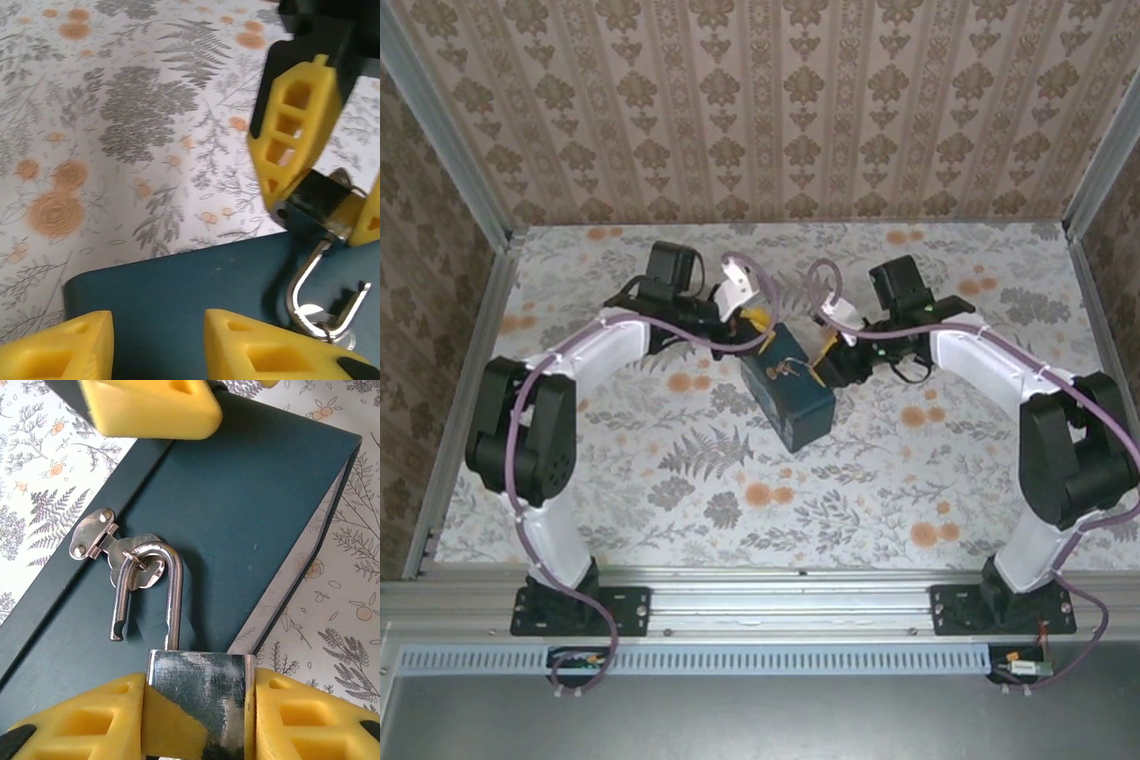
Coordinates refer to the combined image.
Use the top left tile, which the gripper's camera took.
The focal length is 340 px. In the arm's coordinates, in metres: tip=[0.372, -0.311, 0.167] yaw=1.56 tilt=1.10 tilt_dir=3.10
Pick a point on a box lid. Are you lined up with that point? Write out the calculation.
Box lid: at (201, 287)
Going straight down, the gripper lands at: (154, 343)
Offset right in the picture: about 0.017 m
Offset up in the picture: about 0.020 m
Picture right, in the arm's axes = (cos(yaw), sin(yaw)) = (cos(1.56), sin(1.56)) = (0.011, 1.000)
Picture up, in the arm's axes = (-sin(yaw), cos(yaw)) = (-1.000, 0.011)
Move = offset right * picture right + offset up * picture up = 0.017 * (0.011, 1.000) + 0.020 * (-1.000, 0.011) = (-0.020, 0.017) m
New position = tip + move = (0.372, -0.311) + (-0.020, 0.017) = (0.352, -0.294) m
Distance to move = sqrt((-0.020)^2 + 0.017^2) = 0.026 m
Lined up (within 0.02 m)? 0.026 >= 0.02, so no
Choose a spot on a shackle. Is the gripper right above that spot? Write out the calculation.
Shackle: at (293, 295)
Going straight down, the gripper lands at: (154, 343)
Offset right in the picture: about 0.049 m
Offset up in the picture: about 0.016 m
Picture right, in the arm's axes = (cos(yaw), sin(yaw)) = (cos(1.56), sin(1.56)) = (0.011, 1.000)
Picture up, in the arm's axes = (-sin(yaw), cos(yaw)) = (-1.000, 0.011)
Move = offset right * picture right + offset up * picture up = 0.049 * (0.011, 1.000) + 0.016 * (-1.000, 0.011) = (-0.015, 0.049) m
New position = tip + move = (0.372, -0.311) + (-0.015, 0.049) = (0.357, -0.262) m
Distance to move = sqrt((-0.015)^2 + 0.049^2) = 0.051 m
Lined up (within 0.02 m)? 0.051 >= 0.02, so no
